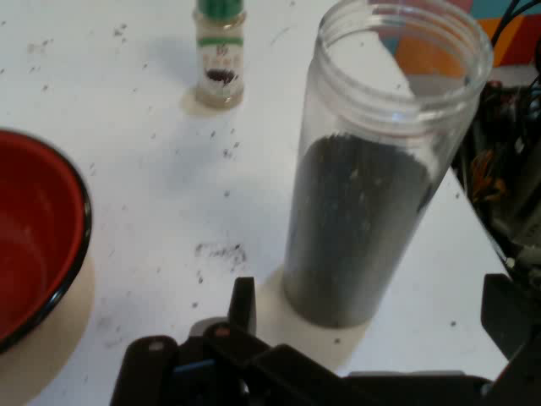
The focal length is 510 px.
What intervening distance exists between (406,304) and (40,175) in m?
0.23

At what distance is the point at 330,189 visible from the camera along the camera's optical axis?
204mm

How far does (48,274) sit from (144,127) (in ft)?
0.45

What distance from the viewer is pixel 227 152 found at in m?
0.38

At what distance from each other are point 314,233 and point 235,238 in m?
0.11

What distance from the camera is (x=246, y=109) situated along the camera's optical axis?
0.41 m

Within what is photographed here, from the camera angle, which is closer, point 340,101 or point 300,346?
point 340,101

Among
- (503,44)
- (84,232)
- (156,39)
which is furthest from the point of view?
(503,44)

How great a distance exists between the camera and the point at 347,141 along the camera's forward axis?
181 millimetres

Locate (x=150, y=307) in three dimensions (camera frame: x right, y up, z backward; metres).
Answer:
(-0.073, -0.063, -0.309)

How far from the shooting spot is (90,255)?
0.33 m

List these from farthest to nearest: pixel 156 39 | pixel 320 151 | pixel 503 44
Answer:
pixel 503 44
pixel 156 39
pixel 320 151

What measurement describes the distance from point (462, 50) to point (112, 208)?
9.81 inches

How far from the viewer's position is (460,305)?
1.025ft

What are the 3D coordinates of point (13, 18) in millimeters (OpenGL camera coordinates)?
(-234, 168, -470)

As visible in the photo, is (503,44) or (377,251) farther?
(503,44)

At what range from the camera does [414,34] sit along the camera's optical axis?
0.660 ft

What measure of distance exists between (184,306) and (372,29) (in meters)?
0.19

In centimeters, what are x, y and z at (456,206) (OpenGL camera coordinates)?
(12.8, -0.3, -35.6)

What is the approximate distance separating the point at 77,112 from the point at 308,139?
0.873ft

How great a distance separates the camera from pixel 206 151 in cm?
38.3

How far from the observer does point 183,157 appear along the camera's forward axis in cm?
37.9
